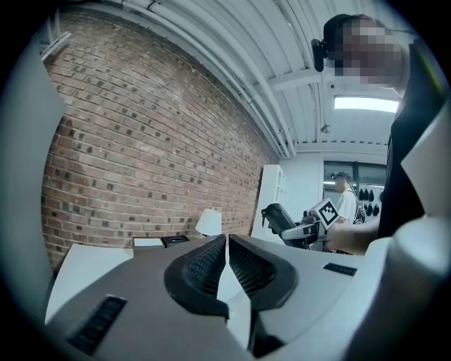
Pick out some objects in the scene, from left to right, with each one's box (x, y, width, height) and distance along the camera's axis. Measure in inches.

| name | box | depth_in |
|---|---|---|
| white table lamp | [195, 209, 27, 27] | 31.0 |
| white bookshelf | [252, 164, 35, 80] | 64.9 |

